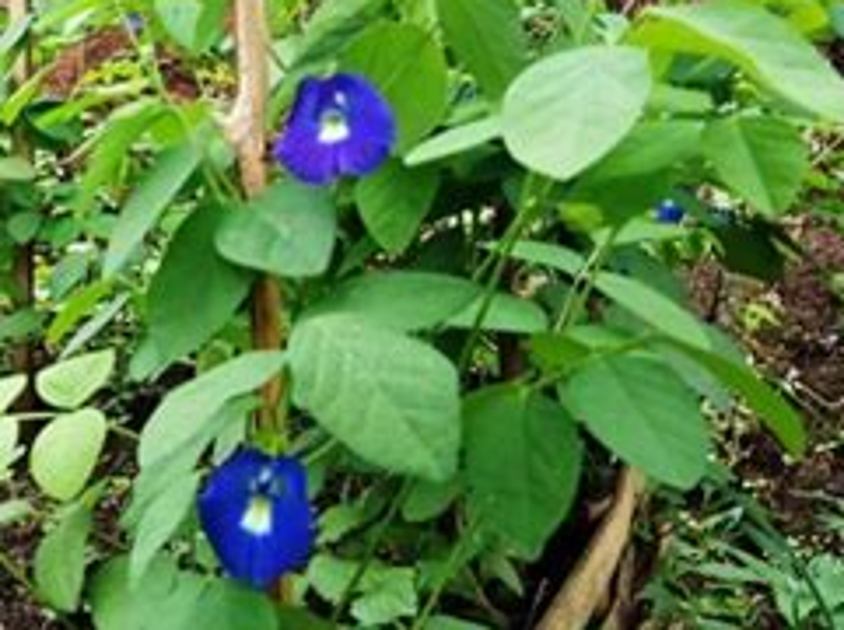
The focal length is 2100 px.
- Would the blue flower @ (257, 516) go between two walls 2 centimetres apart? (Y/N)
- N
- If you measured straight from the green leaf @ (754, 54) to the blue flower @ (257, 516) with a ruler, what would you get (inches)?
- 8 inches
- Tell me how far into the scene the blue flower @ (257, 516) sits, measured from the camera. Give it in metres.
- 0.68 metres
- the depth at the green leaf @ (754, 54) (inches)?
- 24 inches
